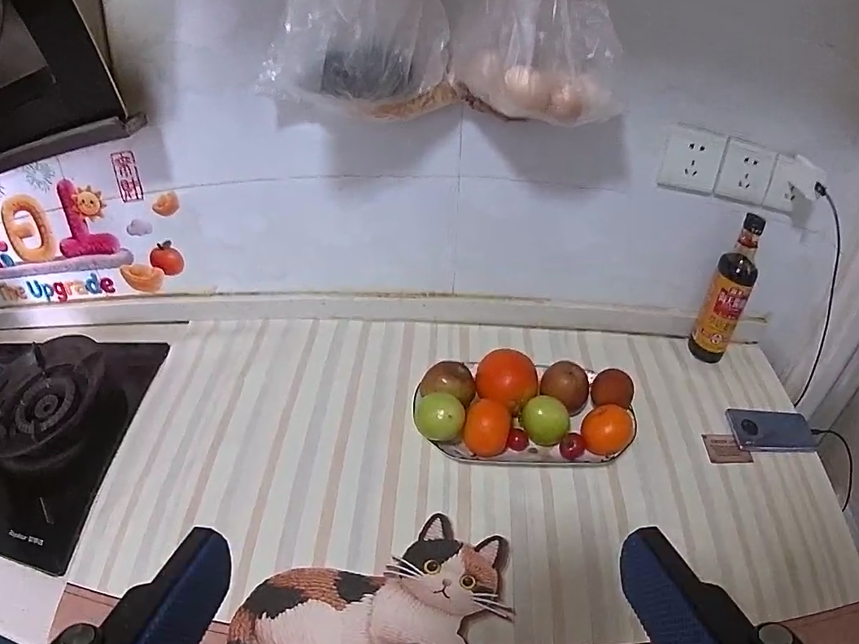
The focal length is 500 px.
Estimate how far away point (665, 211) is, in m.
0.60
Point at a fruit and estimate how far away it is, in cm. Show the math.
Pixel: (507, 376)
Edge pixels: (479, 362), (536, 393)
Apparent size = sqrt((536 - 479)^2 + (393 - 362)^2) = 65 px
True size: about 7.6 cm
Distance from the camera = focal length * true size / apparent size = 500 * 7.6 / 65 = 58.5 cm
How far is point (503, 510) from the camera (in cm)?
52.5
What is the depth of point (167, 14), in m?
0.41
